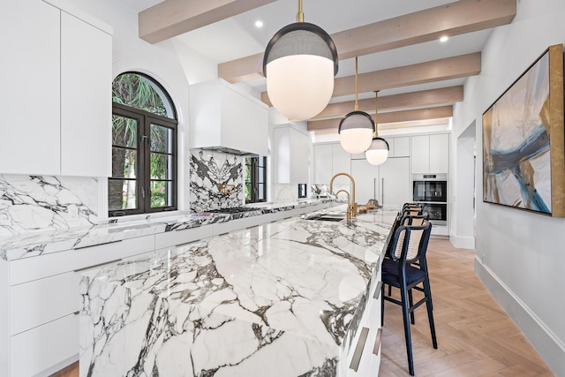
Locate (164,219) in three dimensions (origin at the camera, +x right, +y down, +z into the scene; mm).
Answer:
(-1241, 325, 2855)

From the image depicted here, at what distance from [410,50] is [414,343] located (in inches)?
133

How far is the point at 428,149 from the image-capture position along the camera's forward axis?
643 centimetres

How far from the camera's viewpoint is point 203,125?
3449 millimetres

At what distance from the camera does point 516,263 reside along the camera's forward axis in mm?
2438

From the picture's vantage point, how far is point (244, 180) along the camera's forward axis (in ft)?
15.1

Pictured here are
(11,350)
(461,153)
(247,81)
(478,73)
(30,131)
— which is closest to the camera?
(11,350)

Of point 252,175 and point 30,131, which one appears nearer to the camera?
point 30,131

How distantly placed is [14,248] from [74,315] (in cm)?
59

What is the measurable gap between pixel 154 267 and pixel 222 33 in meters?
2.99

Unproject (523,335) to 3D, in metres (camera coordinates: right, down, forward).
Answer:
(1.95, 1.19, 2.20)

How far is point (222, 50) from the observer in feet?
11.6

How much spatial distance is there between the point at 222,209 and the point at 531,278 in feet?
10.6

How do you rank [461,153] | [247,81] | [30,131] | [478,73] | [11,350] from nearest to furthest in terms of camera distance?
[11,350], [30,131], [478,73], [247,81], [461,153]

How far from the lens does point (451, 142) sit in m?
6.11

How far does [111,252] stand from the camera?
76.9 inches

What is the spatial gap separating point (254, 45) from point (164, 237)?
2.56 meters

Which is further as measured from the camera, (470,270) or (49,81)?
(470,270)

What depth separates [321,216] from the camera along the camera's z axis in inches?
109

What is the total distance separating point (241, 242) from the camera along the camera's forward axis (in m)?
1.46

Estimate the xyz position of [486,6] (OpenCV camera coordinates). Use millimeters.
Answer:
(1854, -1650, 2459)

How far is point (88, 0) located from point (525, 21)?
372 centimetres
